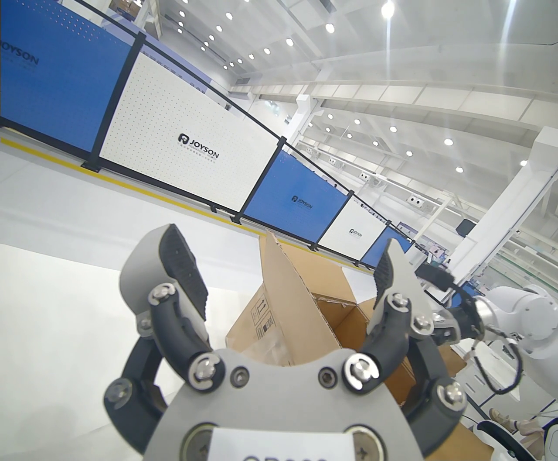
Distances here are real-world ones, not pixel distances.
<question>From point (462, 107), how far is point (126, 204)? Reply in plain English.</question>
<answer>Going straight from point (462, 107) to point (126, 204) covers 8.2 meters.</answer>
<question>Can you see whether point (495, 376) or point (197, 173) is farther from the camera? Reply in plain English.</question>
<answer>Of point (495, 376) and point (197, 173), the more remote from the camera is point (197, 173).</answer>
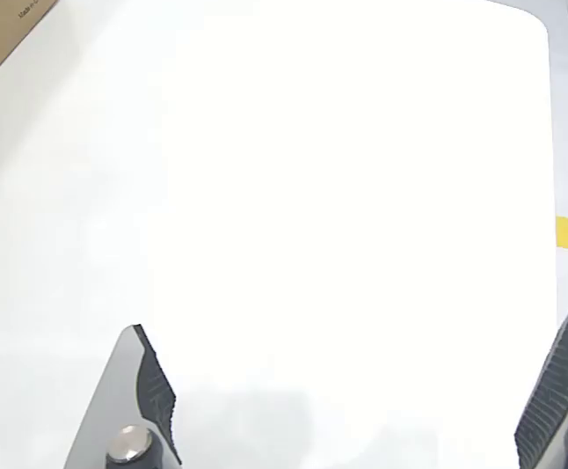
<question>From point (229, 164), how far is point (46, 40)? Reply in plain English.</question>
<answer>Going straight from point (229, 164) to point (46, 40) covers 0.2 meters.</answer>
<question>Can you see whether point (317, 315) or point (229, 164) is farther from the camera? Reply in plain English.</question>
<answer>Of point (317, 315) and point (229, 164), the more remote from the camera is point (229, 164).</answer>
